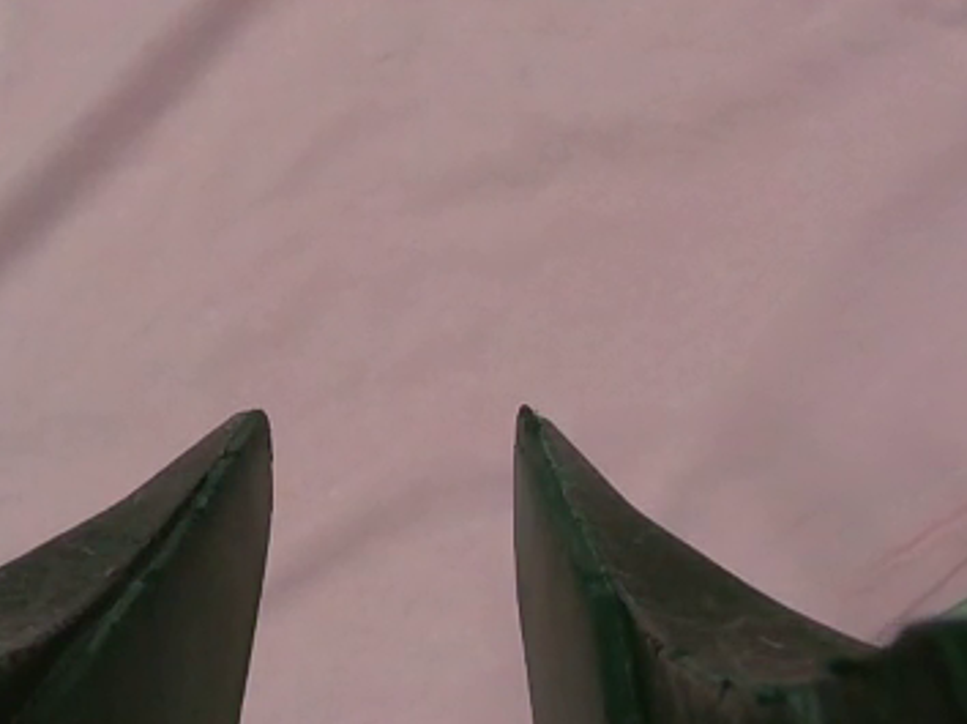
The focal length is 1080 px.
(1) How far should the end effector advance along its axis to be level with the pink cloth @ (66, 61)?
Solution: Approximately 198 mm
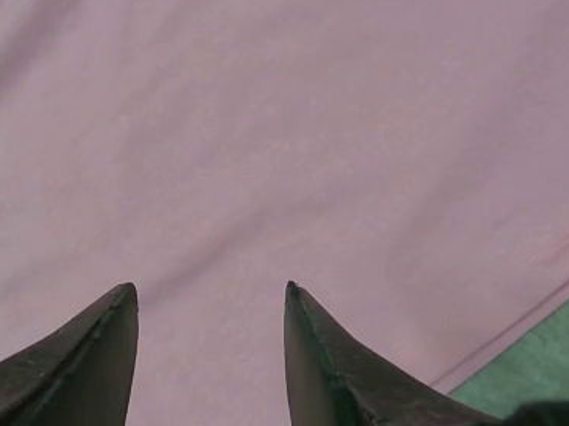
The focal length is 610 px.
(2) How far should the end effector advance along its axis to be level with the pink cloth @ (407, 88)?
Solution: Approximately 129 mm
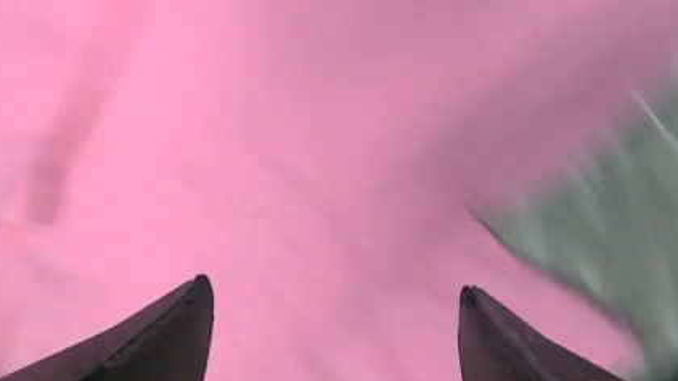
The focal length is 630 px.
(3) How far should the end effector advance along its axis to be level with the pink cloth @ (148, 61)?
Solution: Approximately 152 mm
